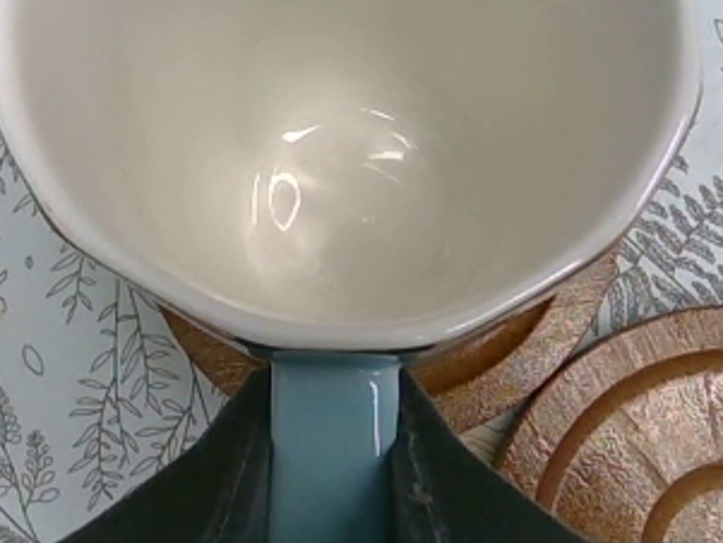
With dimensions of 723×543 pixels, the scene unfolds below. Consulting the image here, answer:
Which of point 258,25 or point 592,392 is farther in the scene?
point 592,392

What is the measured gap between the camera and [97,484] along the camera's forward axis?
221 millimetres

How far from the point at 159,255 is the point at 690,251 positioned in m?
0.143

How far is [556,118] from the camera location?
0.135 metres

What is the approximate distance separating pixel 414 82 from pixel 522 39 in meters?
0.024

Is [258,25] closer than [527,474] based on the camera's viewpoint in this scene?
Yes

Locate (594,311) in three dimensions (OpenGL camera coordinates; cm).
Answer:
(5.2, -0.9, -21.1)

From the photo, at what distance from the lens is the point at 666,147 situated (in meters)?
0.106

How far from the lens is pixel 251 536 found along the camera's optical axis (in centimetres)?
8.6

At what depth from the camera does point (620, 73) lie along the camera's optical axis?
0.120 m

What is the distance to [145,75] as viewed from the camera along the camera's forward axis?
13.5 centimetres

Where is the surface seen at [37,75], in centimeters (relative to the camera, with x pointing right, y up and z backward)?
(-3.8, 2.3, -11.1)

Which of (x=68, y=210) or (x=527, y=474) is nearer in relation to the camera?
(x=68, y=210)

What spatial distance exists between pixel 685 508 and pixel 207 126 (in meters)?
0.134

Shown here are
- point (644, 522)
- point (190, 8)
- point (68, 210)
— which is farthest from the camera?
point (644, 522)

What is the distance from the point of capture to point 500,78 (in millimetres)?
145

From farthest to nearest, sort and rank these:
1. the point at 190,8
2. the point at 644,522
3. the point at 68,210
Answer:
the point at 644,522
the point at 190,8
the point at 68,210

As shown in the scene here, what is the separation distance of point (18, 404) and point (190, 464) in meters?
0.139

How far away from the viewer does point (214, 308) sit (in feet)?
0.339

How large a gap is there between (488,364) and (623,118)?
101 millimetres

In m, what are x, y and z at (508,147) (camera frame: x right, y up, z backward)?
(0.023, 0.019, -0.147)

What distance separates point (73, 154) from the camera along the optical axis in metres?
0.114

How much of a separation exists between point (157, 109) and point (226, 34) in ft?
0.056
